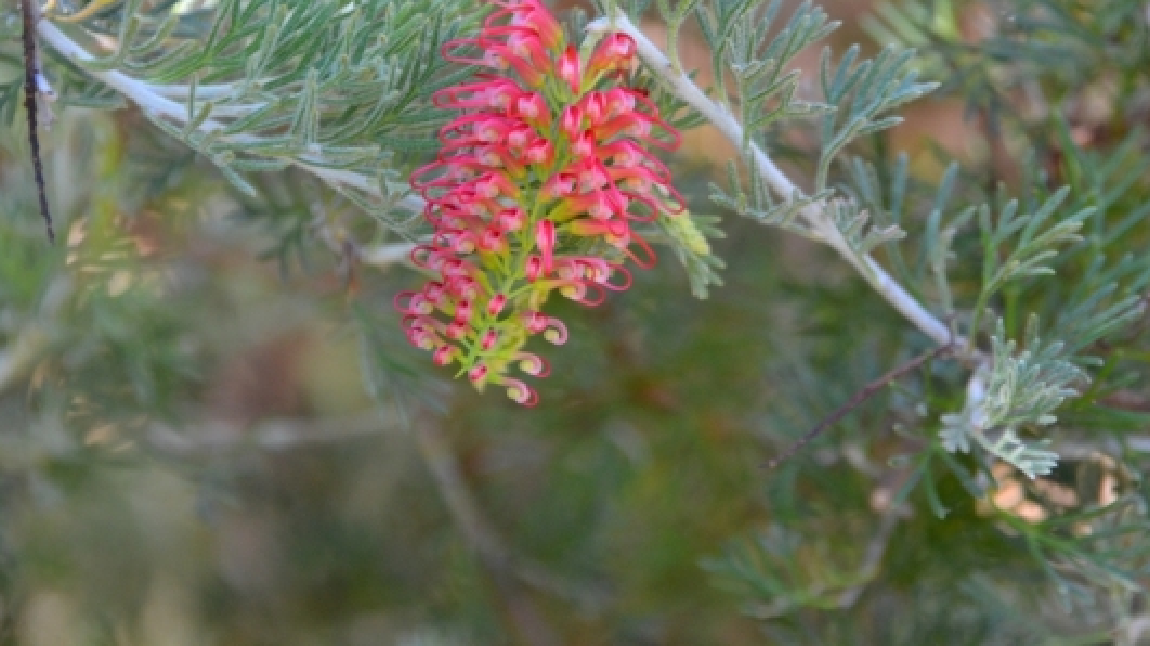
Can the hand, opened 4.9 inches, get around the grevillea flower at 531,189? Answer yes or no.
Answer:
yes
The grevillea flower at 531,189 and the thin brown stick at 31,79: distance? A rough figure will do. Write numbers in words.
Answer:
four inches
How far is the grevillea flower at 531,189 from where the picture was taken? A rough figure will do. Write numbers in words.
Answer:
fifteen inches
